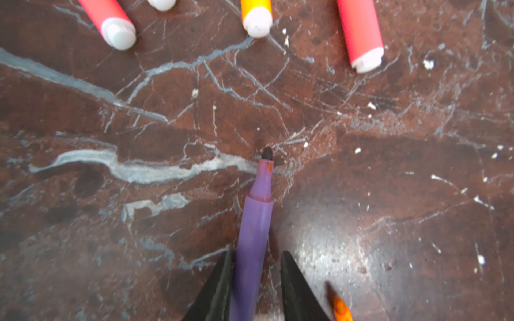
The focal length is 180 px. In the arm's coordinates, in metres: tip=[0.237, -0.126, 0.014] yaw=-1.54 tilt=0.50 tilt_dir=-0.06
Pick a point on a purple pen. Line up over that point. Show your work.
Purple pen: pixel (256, 221)
Going straight down, the gripper lands at: (254, 263)
Error right in the image ≈ 0.001 m
Error up in the image ≈ 0.022 m
Image right, in the arm's axes = (cos(yaw), sin(yaw)) = (cos(-1.54), sin(-1.54)) = (0.031, -1.000)
Image up, in the arm's axes = (-sin(yaw), cos(yaw)) = (1.000, 0.031)
Move = error right × image right + error up × image up = 0.001 × (0.031, -1.000) + 0.022 × (1.000, 0.031) = (0.022, 0.000) m
Goal = tip + move = (0.237, -0.126) + (0.022, 0.000) = (0.259, -0.126) m
Length of the move = √(0.022² + 0.000²) = 0.022 m
Lined up before moving (within 0.02 m)? 0.022 ≥ 0.02, so no
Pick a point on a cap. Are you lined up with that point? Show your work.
Cap: pixel (257, 22)
Going straight down, the gripper lands at: (254, 263)
Error right in the image ≈ 0.003 m
Error up in the image ≈ 0.116 m
Image right, in the arm's axes = (cos(yaw), sin(yaw)) = (cos(-1.54), sin(-1.54)) = (0.031, -1.000)
Image up, in the arm's axes = (-sin(yaw), cos(yaw)) = (1.000, 0.031)
Move = error right × image right + error up × image up = 0.003 × (0.031, -1.000) + 0.116 × (1.000, 0.031) = (0.116, 0.001) m
Goal = tip + move = (0.237, -0.126) + (0.116, 0.001) = (0.353, -0.125) m
Length of the move = √(0.116² + 0.001²) = 0.116 m
Lined up (within 0.02 m)? 0.116 ≥ 0.02, so no
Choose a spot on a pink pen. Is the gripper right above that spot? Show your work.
Pink pen: pixel (106, 14)
Going straight down, the gripper lands at: (254, 263)
Error right in the image ≈ -0.071 m
Error up in the image ≈ 0.117 m
Image right, in the arm's axes = (cos(yaw), sin(yaw)) = (cos(-1.54), sin(-1.54)) = (0.031, -1.000)
Image up, in the arm's axes = (-sin(yaw), cos(yaw)) = (1.000, 0.031)
Move = error right × image right + error up × image up = -0.071 × (0.031, -1.000) + 0.117 × (1.000, 0.031) = (0.115, 0.075) m
Goal = tip + move = (0.237, -0.126) + (0.115, 0.075) = (0.352, -0.051) m
Length of the move = √(0.115² + 0.075²) = 0.137 m
Lined up (within 0.02 m)? 0.137 ≥ 0.02, so no
